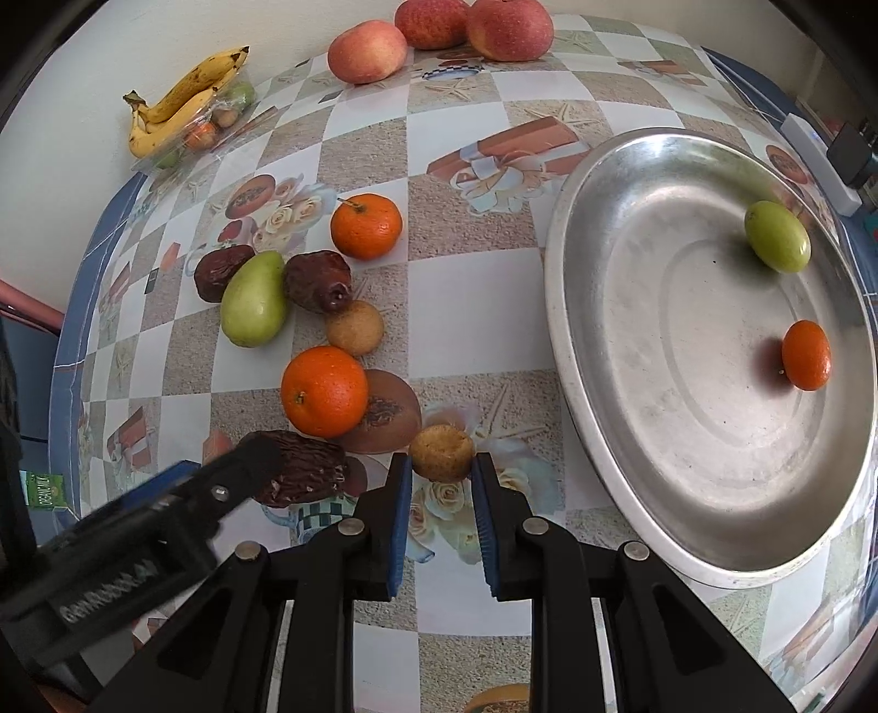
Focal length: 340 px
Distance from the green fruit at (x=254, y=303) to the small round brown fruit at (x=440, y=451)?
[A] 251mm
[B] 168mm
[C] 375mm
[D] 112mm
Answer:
D
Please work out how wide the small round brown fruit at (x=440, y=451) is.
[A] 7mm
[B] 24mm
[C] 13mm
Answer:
B
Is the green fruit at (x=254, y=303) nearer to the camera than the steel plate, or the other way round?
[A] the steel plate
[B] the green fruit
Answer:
A
